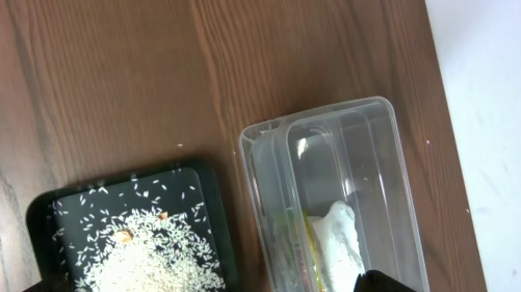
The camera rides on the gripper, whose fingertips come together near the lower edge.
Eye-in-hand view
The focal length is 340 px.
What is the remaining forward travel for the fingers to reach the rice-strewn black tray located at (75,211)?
In the pointing direction, the distance still to close between the jaws and the rice-strewn black tray located at (75,211) is 232 mm.

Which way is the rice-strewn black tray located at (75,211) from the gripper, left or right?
Relative to my fingers, the rice-strewn black tray located at (75,211) is on my left.

